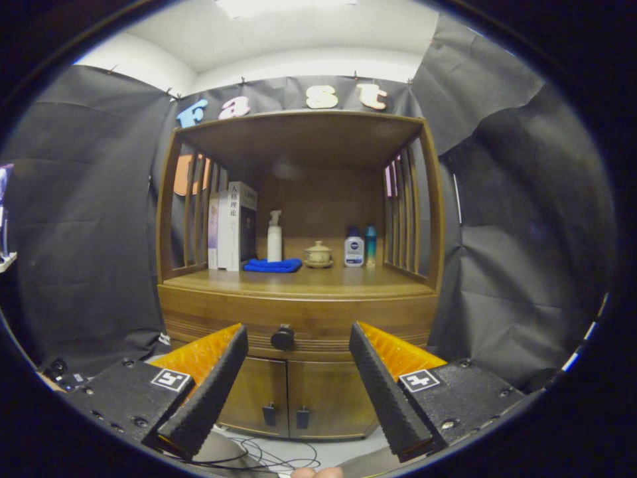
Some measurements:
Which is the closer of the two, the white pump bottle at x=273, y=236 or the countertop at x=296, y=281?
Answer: countertop
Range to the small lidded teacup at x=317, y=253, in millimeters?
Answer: 603
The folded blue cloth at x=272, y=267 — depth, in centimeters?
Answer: 53.8
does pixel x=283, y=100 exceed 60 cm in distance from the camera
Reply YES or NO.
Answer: YES
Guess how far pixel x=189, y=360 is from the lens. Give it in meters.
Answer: 0.077
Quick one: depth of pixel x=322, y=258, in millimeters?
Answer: 607
